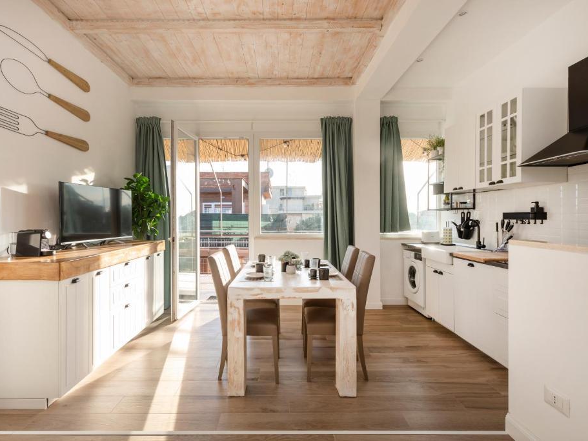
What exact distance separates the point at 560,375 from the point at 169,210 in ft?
13.5

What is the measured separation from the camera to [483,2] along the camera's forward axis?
8.66 feet

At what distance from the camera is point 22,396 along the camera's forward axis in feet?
7.11

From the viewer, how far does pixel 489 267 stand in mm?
2930

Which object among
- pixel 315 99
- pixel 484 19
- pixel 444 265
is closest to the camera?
pixel 484 19

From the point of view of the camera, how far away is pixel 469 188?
3652 millimetres

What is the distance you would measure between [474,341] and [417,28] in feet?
8.90

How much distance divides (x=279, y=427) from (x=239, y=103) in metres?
3.90

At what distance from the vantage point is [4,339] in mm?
2154

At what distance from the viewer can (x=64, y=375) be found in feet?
7.35

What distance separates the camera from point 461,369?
2807 millimetres

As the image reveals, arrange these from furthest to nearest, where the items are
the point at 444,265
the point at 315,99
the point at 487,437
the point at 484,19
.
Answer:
the point at 315,99 > the point at 444,265 > the point at 484,19 > the point at 487,437

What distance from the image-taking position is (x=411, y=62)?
132 inches

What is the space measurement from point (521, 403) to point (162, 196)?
405 centimetres

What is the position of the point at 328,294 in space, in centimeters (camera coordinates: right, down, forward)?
(23, 51, 236)

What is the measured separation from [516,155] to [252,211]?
123 inches

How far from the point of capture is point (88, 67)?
3500 mm

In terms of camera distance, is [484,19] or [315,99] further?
[315,99]

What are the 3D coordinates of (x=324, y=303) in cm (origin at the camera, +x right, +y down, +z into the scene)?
(28, 75, 308)

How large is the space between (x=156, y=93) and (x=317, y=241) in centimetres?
292

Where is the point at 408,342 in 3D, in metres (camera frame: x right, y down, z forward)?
(1.11, 1.19, 3.36)

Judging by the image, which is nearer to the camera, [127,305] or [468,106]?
[127,305]

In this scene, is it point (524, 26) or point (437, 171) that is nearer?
point (524, 26)
